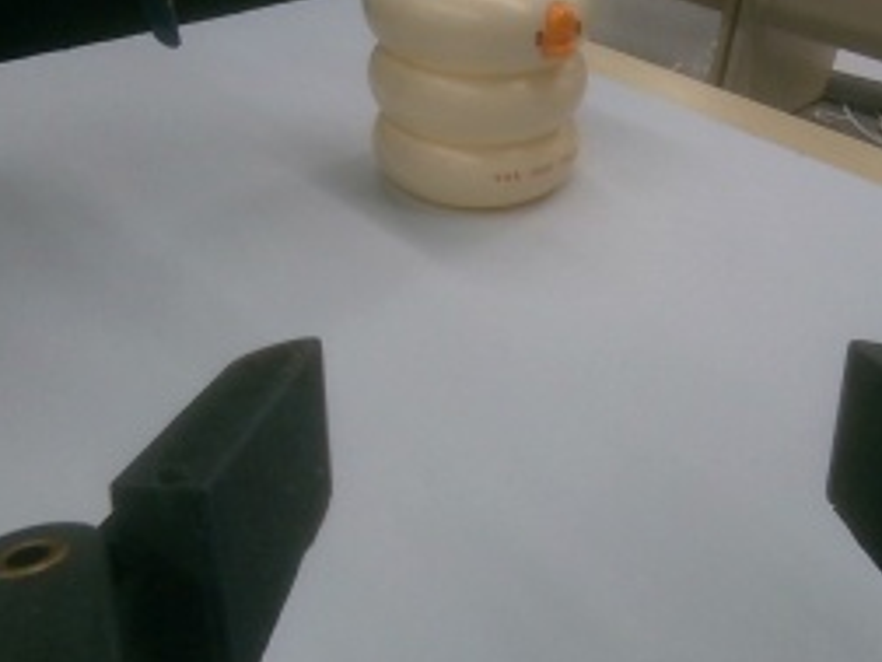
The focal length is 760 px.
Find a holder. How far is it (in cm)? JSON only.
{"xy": [474, 75], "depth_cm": 32.2}
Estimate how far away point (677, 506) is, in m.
0.238
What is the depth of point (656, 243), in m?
0.353
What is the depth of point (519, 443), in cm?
25.5
